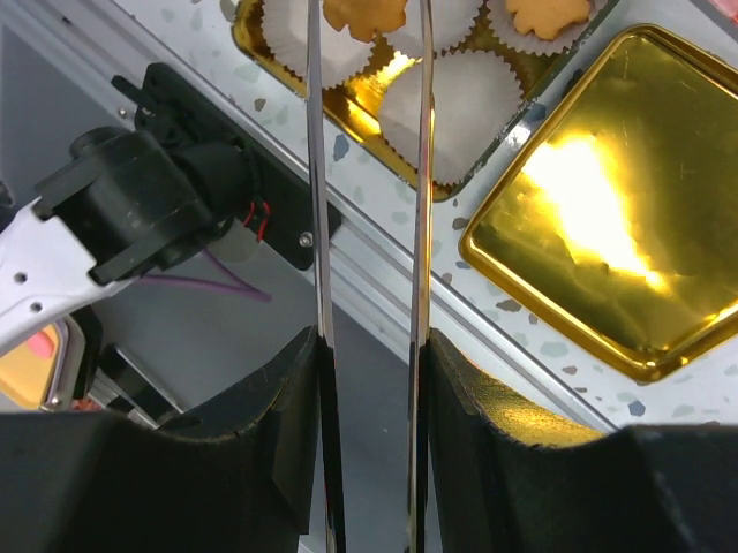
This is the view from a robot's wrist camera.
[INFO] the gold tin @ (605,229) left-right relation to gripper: right
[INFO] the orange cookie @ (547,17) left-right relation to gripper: right
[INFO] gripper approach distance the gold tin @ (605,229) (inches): 5.2
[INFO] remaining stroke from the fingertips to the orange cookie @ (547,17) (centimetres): 17.4
